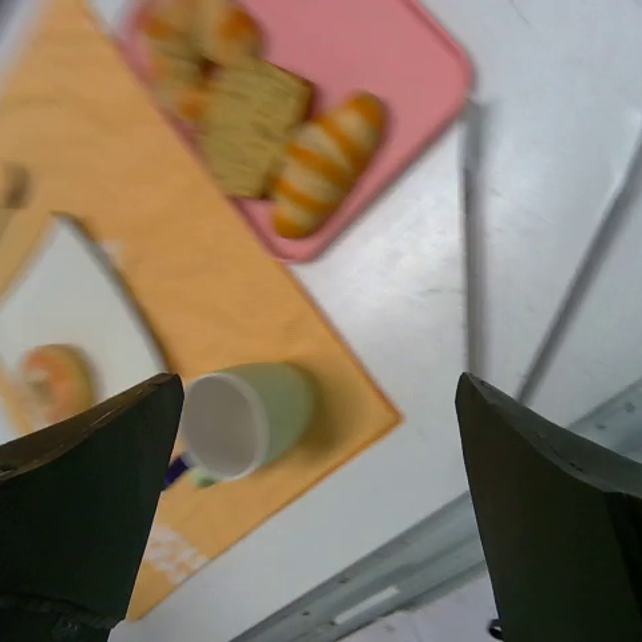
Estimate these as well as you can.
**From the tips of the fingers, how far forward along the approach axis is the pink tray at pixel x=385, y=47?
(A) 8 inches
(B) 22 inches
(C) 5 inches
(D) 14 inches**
D

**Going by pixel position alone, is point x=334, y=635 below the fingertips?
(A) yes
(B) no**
A

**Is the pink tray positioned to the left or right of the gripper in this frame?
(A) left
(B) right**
B

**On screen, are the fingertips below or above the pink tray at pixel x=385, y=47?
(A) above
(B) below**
B

